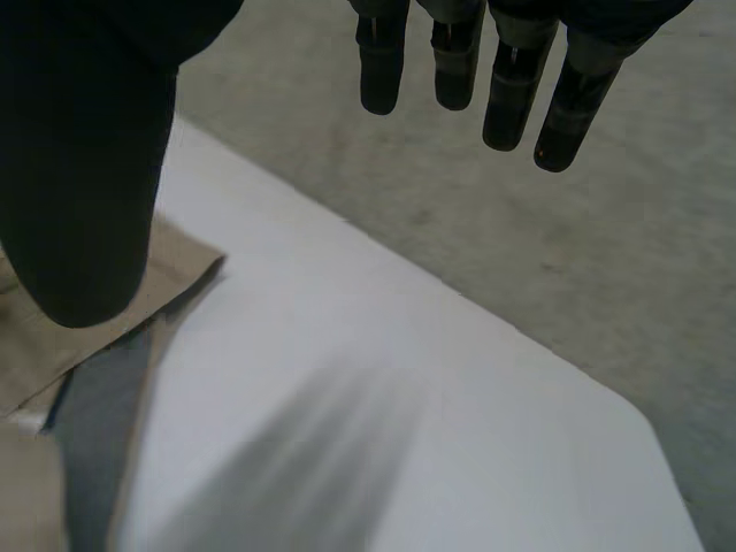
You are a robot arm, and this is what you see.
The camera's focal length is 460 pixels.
how far the shorts at x=46, y=362 from the table at x=380, y=437
Tell me briefly. ~23.2cm
depth from camera for the table at x=380, y=437
Tell me briefly. Depth: 35.2cm.
How far off is the shorts at x=46, y=362 from whoever took this picture? Tell me briefly. About 27.1cm.
Where along the depth axis is the surface at x=373, y=363, counting from the camera? Tell me briefly. Depth: 43.3cm.
What's the depth to the surface at x=420, y=498? Answer in a sentence. Its depth is about 31.9cm.
What's the camera depth reading for the surface at x=554, y=339? Tell me briefly. 69.4cm from the camera.
